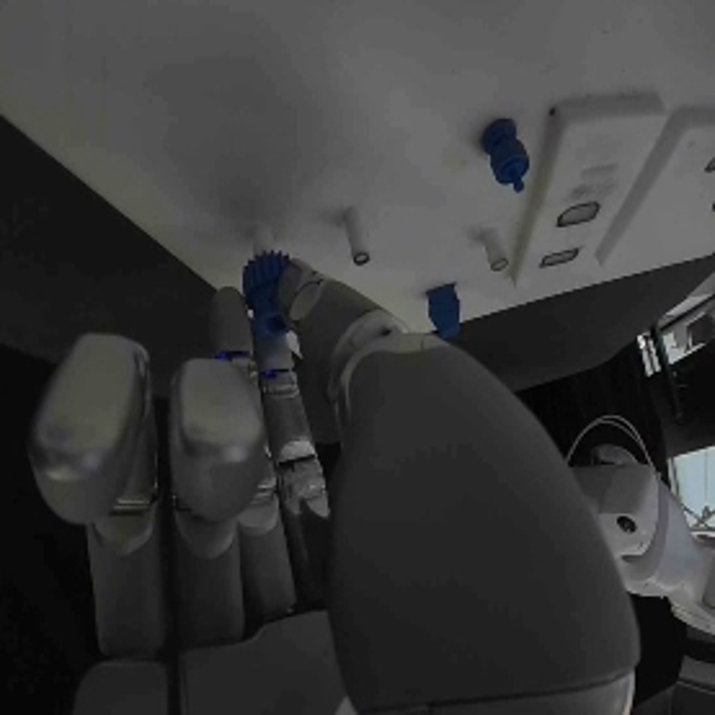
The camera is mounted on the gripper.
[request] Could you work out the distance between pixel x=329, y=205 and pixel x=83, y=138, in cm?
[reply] 9.1 centimeters or so.
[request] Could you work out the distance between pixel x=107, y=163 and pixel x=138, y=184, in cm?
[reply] 1.3 centimeters or so.
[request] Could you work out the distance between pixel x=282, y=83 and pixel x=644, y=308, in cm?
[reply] 42.4 centimeters or so.
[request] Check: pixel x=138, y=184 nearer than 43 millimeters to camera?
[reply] No
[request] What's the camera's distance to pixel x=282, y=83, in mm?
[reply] The depth is 88 millimeters.
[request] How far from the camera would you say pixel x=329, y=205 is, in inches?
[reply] Close to 5.4 inches.
